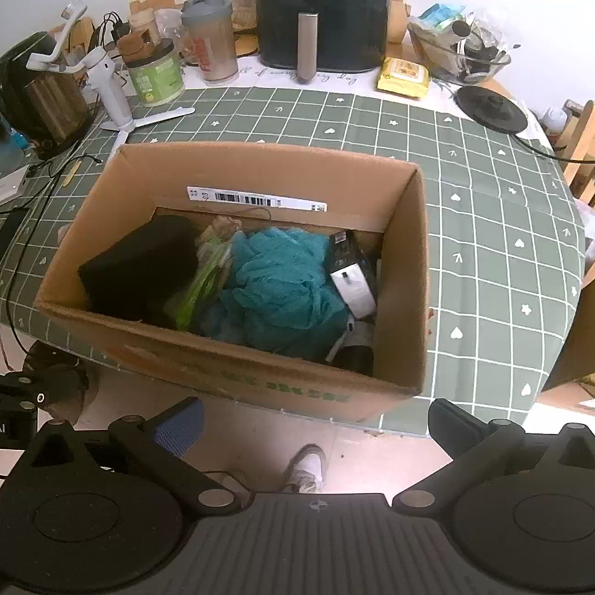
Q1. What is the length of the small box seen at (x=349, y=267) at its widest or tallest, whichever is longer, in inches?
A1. 3.2

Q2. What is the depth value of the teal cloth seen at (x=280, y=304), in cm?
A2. 26.6

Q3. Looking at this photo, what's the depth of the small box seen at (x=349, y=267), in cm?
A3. 26.5

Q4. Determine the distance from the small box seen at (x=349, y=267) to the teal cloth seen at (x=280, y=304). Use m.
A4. 0.061

